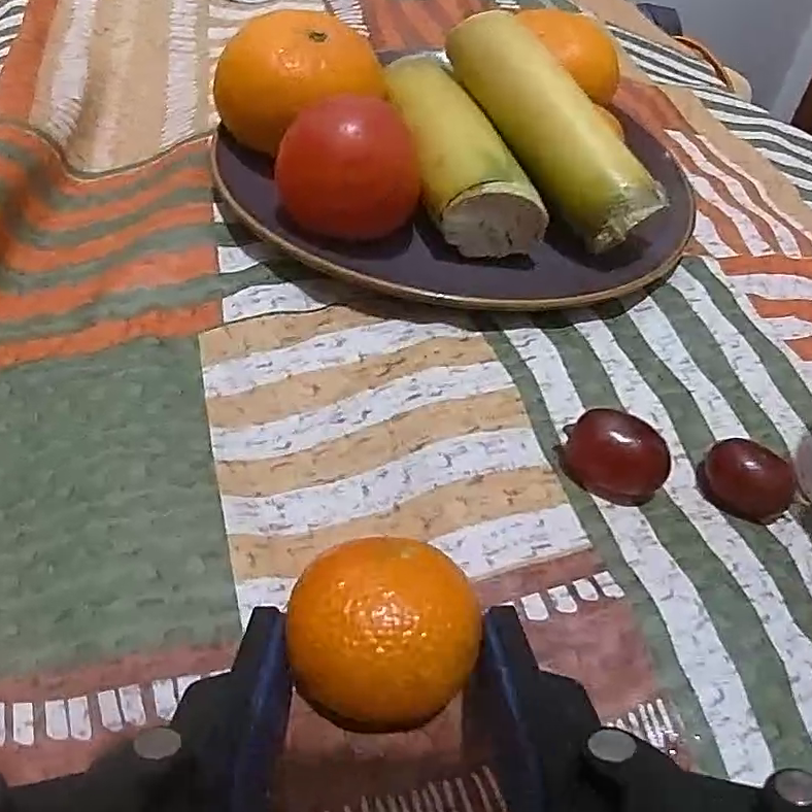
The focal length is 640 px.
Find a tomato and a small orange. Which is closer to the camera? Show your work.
Tomato: at (347, 164), depth ≈ 17.7 cm
Small orange: at (384, 633), depth ≈ 10.3 cm
Comparison: 10.3 < 17.7
Closer to the camera: small orange
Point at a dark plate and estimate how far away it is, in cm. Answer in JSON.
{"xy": [571, 267], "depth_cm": 20.4}
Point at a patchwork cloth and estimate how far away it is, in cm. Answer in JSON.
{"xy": [27, 438], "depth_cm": 15.5}
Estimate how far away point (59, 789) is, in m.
0.068
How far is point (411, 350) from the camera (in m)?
0.181
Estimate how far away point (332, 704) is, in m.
0.107
